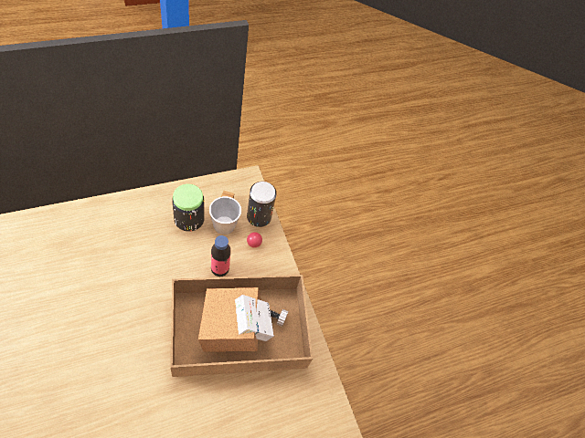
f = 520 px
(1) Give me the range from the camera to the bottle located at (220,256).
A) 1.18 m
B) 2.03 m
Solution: A
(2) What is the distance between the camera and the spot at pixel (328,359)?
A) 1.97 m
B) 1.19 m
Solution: B
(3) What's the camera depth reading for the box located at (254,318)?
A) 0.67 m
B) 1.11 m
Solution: B
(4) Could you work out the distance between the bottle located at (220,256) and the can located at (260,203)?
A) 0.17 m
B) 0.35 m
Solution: A
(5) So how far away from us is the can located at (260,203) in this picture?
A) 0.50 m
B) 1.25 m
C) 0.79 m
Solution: B
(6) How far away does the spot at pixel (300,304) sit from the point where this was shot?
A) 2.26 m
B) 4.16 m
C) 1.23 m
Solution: C
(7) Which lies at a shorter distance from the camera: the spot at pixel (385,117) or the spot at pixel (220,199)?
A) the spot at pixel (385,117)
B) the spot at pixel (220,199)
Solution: B
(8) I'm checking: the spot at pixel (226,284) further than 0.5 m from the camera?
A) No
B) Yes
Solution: B
